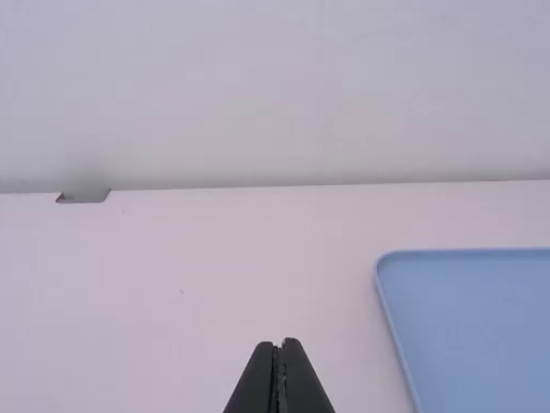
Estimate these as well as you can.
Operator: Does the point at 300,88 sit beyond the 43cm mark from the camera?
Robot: yes
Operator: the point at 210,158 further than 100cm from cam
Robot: no
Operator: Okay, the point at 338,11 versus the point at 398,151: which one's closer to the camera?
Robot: point at 338,11
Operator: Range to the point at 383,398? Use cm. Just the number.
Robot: 30.4
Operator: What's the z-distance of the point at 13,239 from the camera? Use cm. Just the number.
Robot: 48.1
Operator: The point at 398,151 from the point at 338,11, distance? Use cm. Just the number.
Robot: 20.0
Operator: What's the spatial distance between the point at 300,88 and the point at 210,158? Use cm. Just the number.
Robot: 15.4
